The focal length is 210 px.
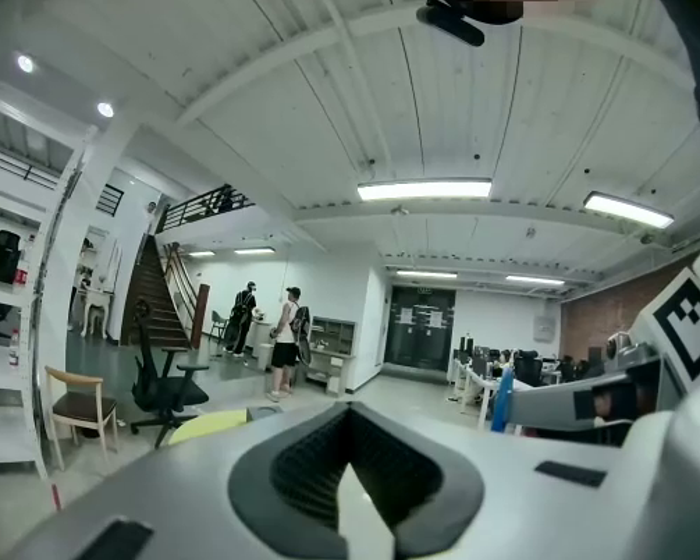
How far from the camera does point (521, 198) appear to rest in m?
1.894

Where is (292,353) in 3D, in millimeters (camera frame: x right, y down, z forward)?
(-820, 1039, 2813)

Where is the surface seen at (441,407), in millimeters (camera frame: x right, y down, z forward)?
(1531, 2066, 2909)

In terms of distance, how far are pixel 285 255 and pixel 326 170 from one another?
8.368 ft

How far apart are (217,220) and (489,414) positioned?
585.3 cm

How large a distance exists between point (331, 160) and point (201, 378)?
109.53 inches

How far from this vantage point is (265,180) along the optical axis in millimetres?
2365

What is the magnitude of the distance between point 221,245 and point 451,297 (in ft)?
19.303

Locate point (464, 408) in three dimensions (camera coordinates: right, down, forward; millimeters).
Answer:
(1852, 2025, 2744)

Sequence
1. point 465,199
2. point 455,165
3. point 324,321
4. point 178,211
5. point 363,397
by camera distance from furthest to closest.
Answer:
point 178,211, point 324,321, point 363,397, point 465,199, point 455,165

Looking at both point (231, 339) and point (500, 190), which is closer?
point (500, 190)

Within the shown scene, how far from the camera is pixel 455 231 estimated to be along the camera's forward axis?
2.942 m

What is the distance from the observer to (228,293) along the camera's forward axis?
4541mm

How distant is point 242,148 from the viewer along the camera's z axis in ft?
6.063

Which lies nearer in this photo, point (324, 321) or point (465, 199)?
point (465, 199)

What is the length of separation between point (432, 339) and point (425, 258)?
7.202ft

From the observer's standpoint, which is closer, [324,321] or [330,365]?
[330,365]

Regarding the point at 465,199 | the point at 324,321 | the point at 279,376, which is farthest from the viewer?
the point at 324,321

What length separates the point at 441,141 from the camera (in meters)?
1.533

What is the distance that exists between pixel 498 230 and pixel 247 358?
4514 mm

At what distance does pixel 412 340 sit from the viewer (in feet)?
16.805

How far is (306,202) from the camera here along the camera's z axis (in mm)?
2809

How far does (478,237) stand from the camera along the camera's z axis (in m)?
2.927
